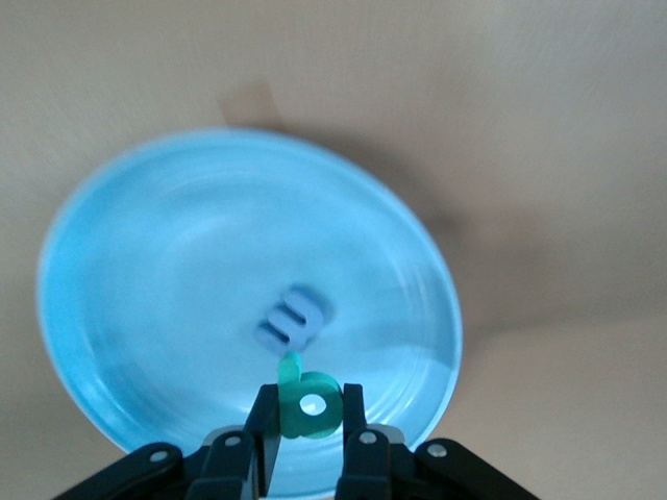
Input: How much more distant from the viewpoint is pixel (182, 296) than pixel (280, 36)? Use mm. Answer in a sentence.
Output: Depth-wise, pixel (182, 296) exceeds pixel (280, 36) by 39mm.
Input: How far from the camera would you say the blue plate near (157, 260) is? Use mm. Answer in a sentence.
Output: The blue plate near (157, 260) is at a depth of 195mm.
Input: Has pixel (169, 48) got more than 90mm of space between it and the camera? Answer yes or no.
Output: yes
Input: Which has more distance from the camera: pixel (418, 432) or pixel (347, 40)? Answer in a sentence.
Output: Between pixel (347, 40) and pixel (418, 432), the one lying at greater depth is pixel (418, 432).
